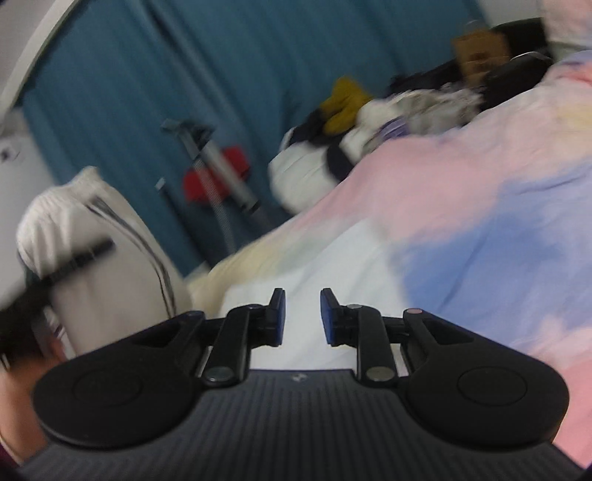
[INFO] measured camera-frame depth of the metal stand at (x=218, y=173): 1.38 m
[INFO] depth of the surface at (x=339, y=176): 0.96 m
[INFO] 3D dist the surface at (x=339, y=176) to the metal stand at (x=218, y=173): 0.71 m
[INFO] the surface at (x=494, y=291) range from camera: 0.23 m
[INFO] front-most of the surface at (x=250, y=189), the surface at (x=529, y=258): the surface at (x=529, y=258)
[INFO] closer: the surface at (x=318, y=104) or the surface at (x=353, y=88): the surface at (x=353, y=88)
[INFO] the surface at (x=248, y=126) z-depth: 1.46 m
